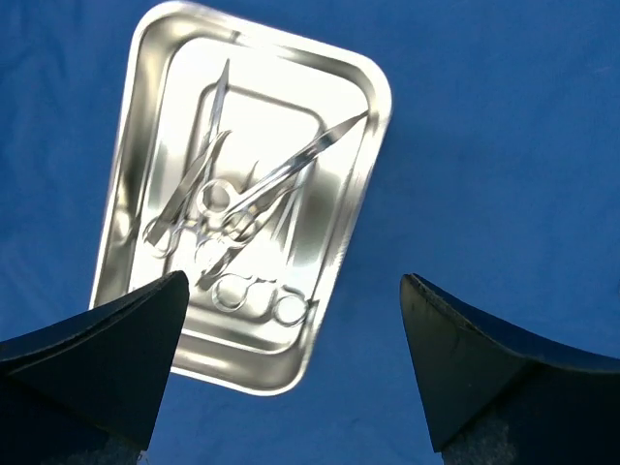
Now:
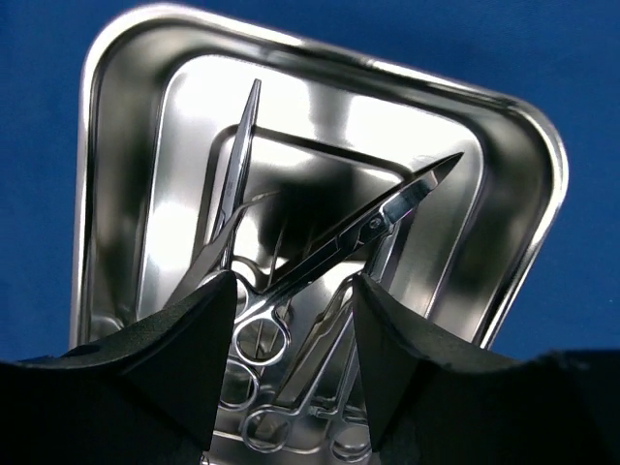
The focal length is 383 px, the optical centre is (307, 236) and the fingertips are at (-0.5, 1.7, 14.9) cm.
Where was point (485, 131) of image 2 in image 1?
[359, 85]
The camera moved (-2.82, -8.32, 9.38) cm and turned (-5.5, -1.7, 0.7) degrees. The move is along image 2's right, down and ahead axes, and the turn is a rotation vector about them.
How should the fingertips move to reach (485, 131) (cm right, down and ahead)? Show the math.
Same point in image 1: (359, 85)
Lens distortion: small
With the camera's turn undone = (359, 85) rotated by (5.5, 1.7, -0.7) degrees = (371, 39)
Parallax in x = 371 - 485 = -114 px
Pixels from centre = 371 - 307 = 64 px
Depth = (focal length * move right - pixels from centre * move ahead) / parallax = (383 * (-2.82) - 64 * 9.38) / (-114) = (-1080.06 - 600.32) / (-114) = -1680.38 / (-114) = 14.7 cm
Right of the camera = (x - centre x) * depth / focal length = (485 - 307) * 14.7 / 383 = 6.8 cm
Down from the camera = (y - centre y) * depth / focal length = (131 - 236) * 14.7 / 383 = -4.0 cm
From the fingertips = (right, down, depth) - fingertips = (6.8, -4.0, 14.7) - (-0.5, 1.7, 14.9) = (7.3, -5.7, -0.2) cm
Between the fingers? no
